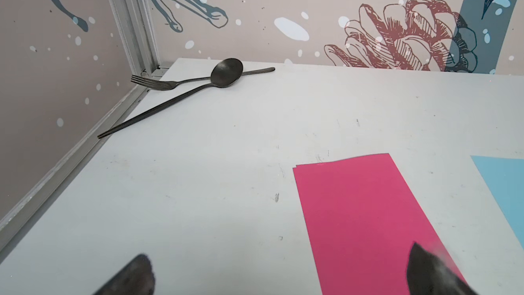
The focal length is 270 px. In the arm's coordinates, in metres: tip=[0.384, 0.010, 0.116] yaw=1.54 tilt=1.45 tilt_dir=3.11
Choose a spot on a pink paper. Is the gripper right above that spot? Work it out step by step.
Pink paper: at (365, 219)
Where the gripper would land: below the image
Offset right in the image ≈ 0.075 m
Offset up in the image ≈ 0.092 m
Image right, in the arm's axes = (cos(yaw), sin(yaw)) = (cos(1.54), sin(1.54)) = (0.031, 1.000)
Image up, in the arm's axes = (-sin(yaw), cos(yaw)) = (-1.000, 0.031)
Move = offset right · image right + offset up · image up = 0.075 · (0.031, 1.000) + 0.092 · (-1.000, 0.031) = (-0.090, 0.078) m
Target = tip + move = (0.384, 0.010) + (-0.090, 0.078) = (0.294, 0.088) m
Length of the move = √((-0.090)² + 0.078²) = 0.119 m
Lined up (within 0.02 m)? 0.119 ≥ 0.02, so no
